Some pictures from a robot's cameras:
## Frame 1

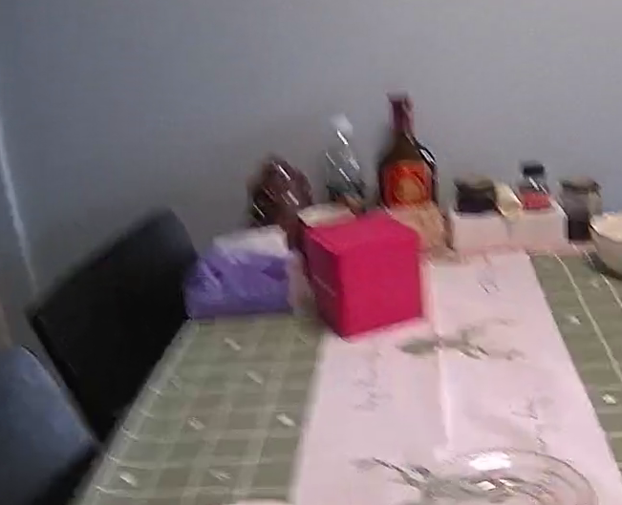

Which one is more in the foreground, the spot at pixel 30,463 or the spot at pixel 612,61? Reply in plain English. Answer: The spot at pixel 30,463, it seems.
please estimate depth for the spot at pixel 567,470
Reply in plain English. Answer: Around 576 mm.
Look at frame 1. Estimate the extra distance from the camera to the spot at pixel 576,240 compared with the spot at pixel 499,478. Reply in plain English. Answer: 535 mm more distance.
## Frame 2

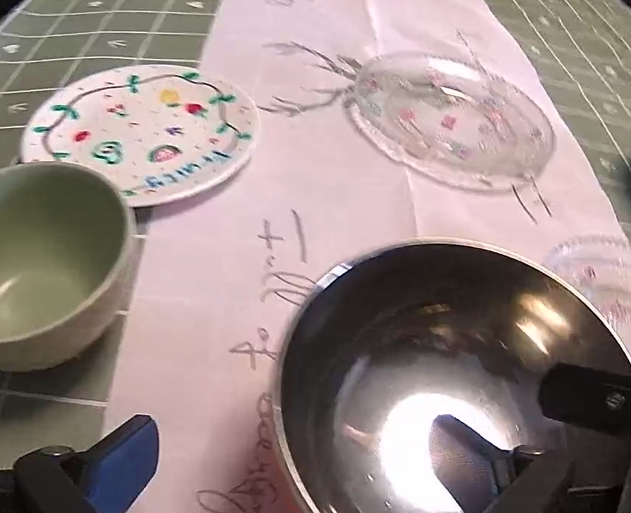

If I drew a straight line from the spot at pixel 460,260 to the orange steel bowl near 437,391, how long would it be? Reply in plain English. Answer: Just about 47 mm.
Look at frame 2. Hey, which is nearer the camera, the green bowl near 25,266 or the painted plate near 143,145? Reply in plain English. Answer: The green bowl, I think.
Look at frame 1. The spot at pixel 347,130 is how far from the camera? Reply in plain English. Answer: That's 1163 mm.
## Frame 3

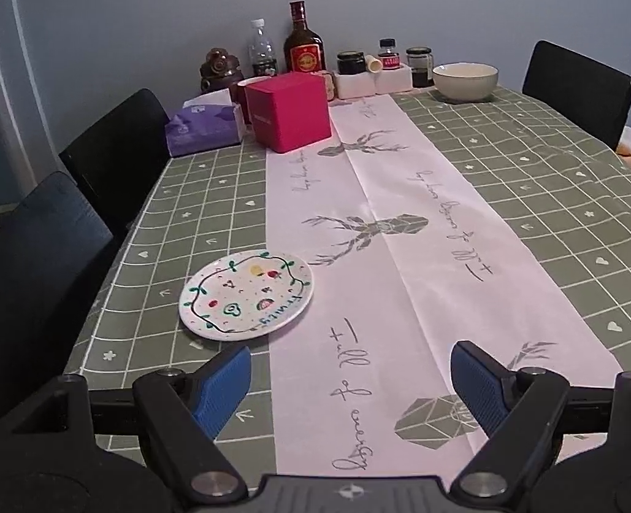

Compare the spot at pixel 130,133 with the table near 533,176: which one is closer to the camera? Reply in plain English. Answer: Pretty sure it's the table near 533,176.
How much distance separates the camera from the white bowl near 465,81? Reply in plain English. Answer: It's about 873 mm away.
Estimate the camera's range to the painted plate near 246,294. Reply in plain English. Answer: The camera is 485 mm from the painted plate near 246,294.
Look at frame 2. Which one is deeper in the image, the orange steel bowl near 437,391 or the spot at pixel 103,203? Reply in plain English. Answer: That's the spot at pixel 103,203.
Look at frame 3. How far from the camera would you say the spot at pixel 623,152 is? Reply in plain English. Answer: Somewhere near 946 mm.
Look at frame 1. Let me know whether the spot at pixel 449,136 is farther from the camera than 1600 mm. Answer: No.
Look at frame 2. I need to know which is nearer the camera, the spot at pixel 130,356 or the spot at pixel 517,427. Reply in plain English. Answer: Going with the spot at pixel 517,427.
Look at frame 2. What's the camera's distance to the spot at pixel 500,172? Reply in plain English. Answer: It's roughly 349 mm from the lens.
